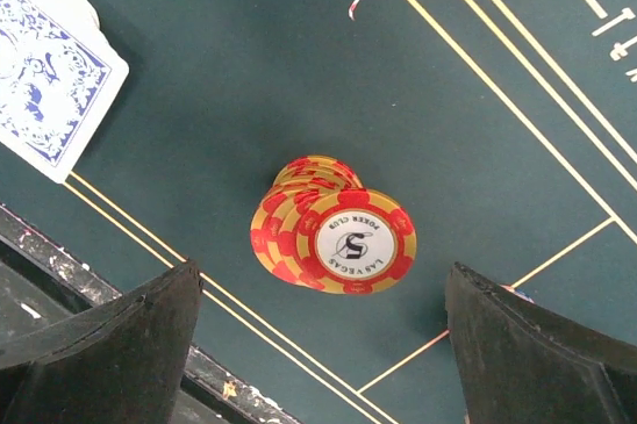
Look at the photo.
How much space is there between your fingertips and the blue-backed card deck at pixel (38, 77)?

Approx. 127 millimetres

